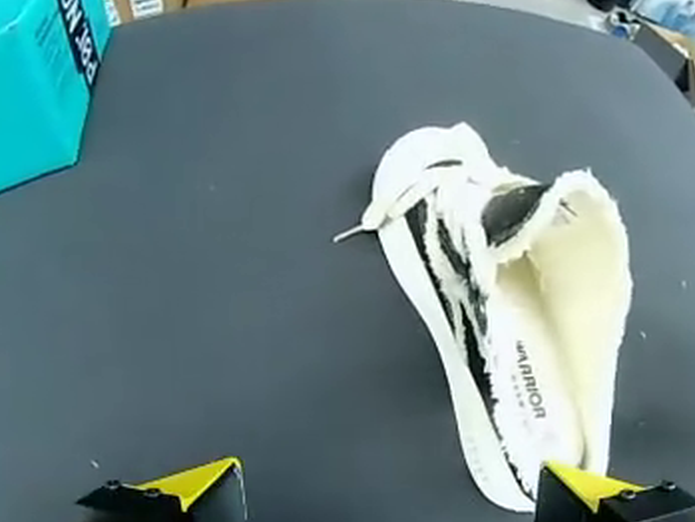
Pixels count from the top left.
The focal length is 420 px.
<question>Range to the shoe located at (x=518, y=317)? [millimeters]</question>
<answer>250 mm or so.</answer>
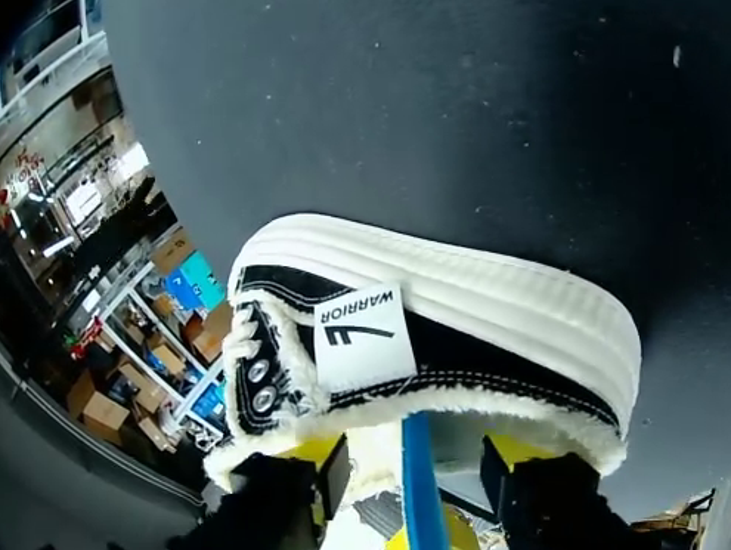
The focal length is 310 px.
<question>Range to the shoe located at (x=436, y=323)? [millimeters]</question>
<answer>92 mm or so.</answer>
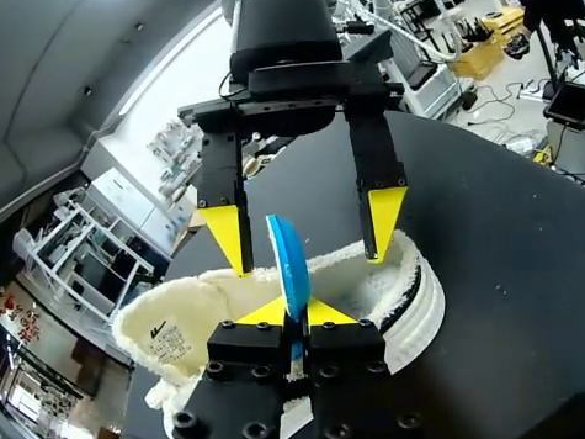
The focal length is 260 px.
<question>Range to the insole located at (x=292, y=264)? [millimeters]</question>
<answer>102 mm or so.</answer>
